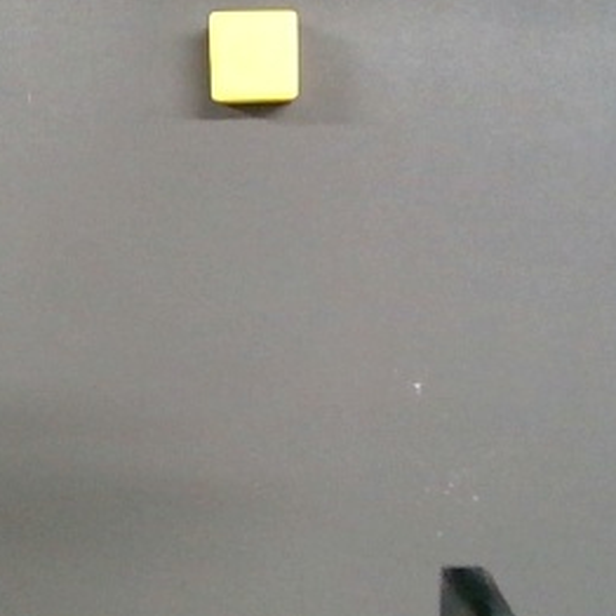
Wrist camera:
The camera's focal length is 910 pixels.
[INFO] object width the small bright yellow cube: 4.9 centimeters
[INFO] camera range to the small bright yellow cube: 51.7 centimeters
